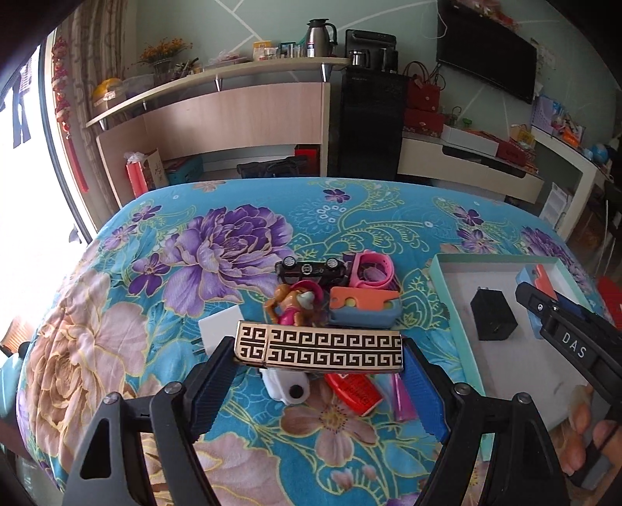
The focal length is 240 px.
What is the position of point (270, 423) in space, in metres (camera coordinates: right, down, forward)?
(-0.035, 0.114, 0.156)

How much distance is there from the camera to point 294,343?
0.343ft

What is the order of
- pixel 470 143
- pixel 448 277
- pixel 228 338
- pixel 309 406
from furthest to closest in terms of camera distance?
1. pixel 470 143
2. pixel 448 277
3. pixel 309 406
4. pixel 228 338

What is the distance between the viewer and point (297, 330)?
0.355 feet

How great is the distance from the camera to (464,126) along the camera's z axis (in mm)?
1237

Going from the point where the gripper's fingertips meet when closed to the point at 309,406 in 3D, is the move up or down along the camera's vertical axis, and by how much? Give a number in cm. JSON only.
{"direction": "down", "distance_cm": 6.9}

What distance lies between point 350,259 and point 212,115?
1.41m

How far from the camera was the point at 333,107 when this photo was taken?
119.4 centimetres

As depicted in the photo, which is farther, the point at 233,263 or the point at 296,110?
the point at 296,110

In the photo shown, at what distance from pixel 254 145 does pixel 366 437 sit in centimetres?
152.5

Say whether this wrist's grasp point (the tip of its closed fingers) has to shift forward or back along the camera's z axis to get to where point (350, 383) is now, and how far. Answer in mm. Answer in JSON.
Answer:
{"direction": "forward", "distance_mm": 36}

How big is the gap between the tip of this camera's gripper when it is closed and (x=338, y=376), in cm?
6.2

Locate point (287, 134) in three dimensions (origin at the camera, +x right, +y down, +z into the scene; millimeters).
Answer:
(-168, -833, 1240)

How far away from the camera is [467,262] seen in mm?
260

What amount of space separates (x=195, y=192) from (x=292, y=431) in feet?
1.46

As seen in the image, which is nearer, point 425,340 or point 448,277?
point 425,340

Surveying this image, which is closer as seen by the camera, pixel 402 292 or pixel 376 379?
pixel 376 379

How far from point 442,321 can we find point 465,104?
5.936 feet

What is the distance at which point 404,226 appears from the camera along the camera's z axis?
33.4 cm

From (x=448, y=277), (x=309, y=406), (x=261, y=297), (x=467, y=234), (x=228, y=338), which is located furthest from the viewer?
(x=467, y=234)

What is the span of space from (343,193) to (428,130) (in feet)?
4.20

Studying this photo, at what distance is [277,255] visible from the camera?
28.9 cm

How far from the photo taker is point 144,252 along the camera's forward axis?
0.943ft

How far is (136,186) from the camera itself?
1009 mm

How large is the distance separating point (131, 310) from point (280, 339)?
0.771 feet

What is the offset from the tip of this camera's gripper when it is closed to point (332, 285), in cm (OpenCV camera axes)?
(1.7, -2.3, 11.2)

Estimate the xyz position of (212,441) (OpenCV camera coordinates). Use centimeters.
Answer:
(-8.1, 13.0, 14.1)
